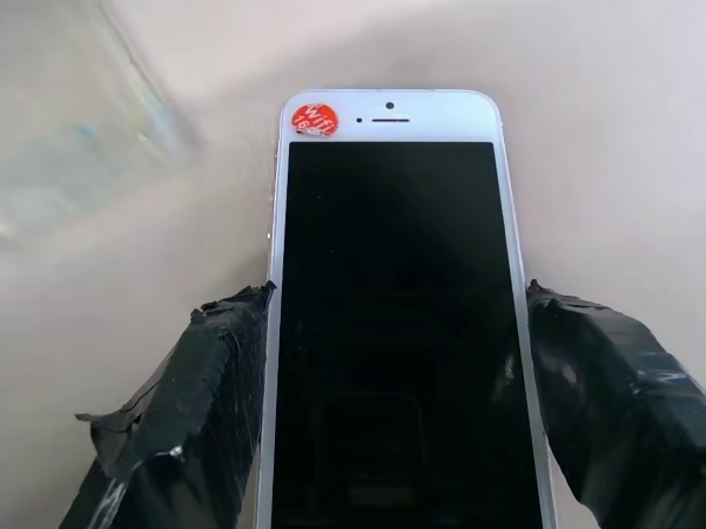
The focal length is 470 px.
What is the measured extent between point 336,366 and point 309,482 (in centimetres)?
2.3

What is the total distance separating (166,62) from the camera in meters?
0.14

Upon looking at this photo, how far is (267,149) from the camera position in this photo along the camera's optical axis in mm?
131

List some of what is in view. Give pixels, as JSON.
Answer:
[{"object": "white smartphone", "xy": [391, 341]}]

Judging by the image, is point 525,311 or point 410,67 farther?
point 410,67

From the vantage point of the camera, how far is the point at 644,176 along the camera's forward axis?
127 millimetres

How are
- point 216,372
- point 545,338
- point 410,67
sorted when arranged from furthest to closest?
1. point 410,67
2. point 545,338
3. point 216,372

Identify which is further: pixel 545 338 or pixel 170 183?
pixel 170 183

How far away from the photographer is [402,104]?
125mm

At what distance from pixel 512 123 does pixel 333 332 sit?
0.08 meters

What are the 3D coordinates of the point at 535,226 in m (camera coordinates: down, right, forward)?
(-0.010, 0.048, 0.124)

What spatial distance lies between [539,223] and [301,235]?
0.06 metres

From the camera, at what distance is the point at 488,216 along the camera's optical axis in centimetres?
11.3

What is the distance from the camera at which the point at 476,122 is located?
0.12 m

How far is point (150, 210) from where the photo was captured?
12.0 cm

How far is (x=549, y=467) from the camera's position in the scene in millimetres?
90

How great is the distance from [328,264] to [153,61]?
0.09 metres

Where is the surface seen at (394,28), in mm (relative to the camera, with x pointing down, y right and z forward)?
(-75, 13, 147)
